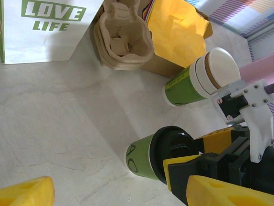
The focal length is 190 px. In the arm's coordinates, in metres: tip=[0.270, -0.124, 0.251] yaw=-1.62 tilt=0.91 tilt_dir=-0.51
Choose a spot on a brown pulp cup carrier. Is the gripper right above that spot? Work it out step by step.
Brown pulp cup carrier: pixel (123, 38)
Going straight down, the gripper lands at: (44, 181)
Offset right in the image: about 0.118 m
Offset up in the image: about 0.281 m
Image right, in the arm's axes = (cos(yaw), sin(yaw)) = (cos(-1.62), sin(-1.62)) = (-0.049, -0.999)
Image up, in the arm's axes = (-sin(yaw), cos(yaw)) = (0.999, -0.049)
Move = offset right * image right + offset up * image up = 0.118 * (-0.049, -0.999) + 0.281 * (0.999, -0.049) = (0.275, -0.132) m
New position = tip + move = (0.270, -0.124) + (0.275, -0.132) = (0.545, -0.256) m
Distance to move = sqrt(0.275^2 + (-0.132)^2) = 0.305 m
Lined up (within 0.02 m)? 0.305 >= 0.02, so no
